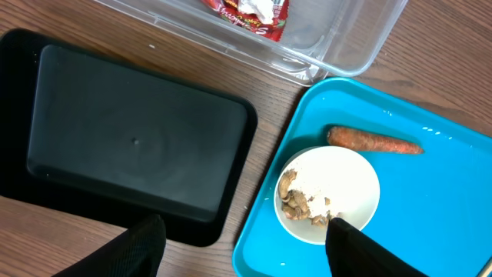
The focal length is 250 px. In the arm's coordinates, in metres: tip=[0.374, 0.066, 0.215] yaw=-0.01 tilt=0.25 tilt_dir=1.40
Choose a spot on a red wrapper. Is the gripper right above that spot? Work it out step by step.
Red wrapper: at (248, 21)
Going straight down, the gripper lands at: (238, 130)
Offset right in the image ≈ 0.009 m
Offset up in the image ≈ 0.117 m
Image right, in the arm's axes = (cos(yaw), sin(yaw)) = (cos(-0.01), sin(-0.01)) = (1.000, -0.010)
Image up, in the arm's axes = (-sin(yaw), cos(yaw)) = (0.010, 1.000)
Move = offset right × image right + offset up × image up = 0.009 × (1.000, -0.010) + 0.117 × (0.010, 1.000) = (0.010, 0.117) m
New position = tip + move = (0.374, 0.066) + (0.010, 0.117) = (0.384, 0.183) m
Length of the move = √(0.010² + 0.117²) = 0.117 m
Lined up (within 0.02 m)? 0.117 ≥ 0.02, so no
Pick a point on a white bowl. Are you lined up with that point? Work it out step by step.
White bowl: at (347, 169)
Going straight down, the gripper lands at: (238, 130)
Offset right in the image ≈ 0.129 m
Offset up in the image ≈ -0.042 m
Image right, in the arm's axes = (cos(yaw), sin(yaw)) = (cos(-0.01), sin(-0.01)) = (1.000, -0.010)
Image up, in the arm's axes = (-sin(yaw), cos(yaw)) = (0.010, 1.000)
Move = offset right × image right + offset up × image up = 0.129 × (1.000, -0.010) + (-0.042) × (0.010, 1.000) = (0.129, -0.043) m
New position = tip + move = (0.374, 0.066) + (0.129, -0.043) = (0.503, 0.023) m
Length of the move = √(0.129² + (-0.043)²) = 0.136 m
Lined up (within 0.02 m)? 0.136 ≥ 0.02, so no
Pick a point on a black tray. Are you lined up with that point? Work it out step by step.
Black tray: at (125, 143)
Going straight down, the gripper lands at: (238, 130)
Offset right in the image ≈ -0.141 m
Offset up in the image ≈ -0.017 m
Image right, in the arm's axes = (cos(yaw), sin(yaw)) = (cos(-0.01), sin(-0.01)) = (1.000, -0.010)
Image up, in the arm's axes = (-sin(yaw), cos(yaw)) = (0.010, 1.000)
Move = offset right × image right + offset up × image up = -0.141 × (1.000, -0.010) + (-0.017) × (0.010, 1.000) = (-0.141, -0.016) m
New position = tip + move = (0.374, 0.066) + (-0.141, -0.016) = (0.233, 0.050) m
Length of the move = √((-0.141)² + (-0.016)²) = 0.142 m
Lined up (within 0.02 m)? 0.142 ≥ 0.02, so no
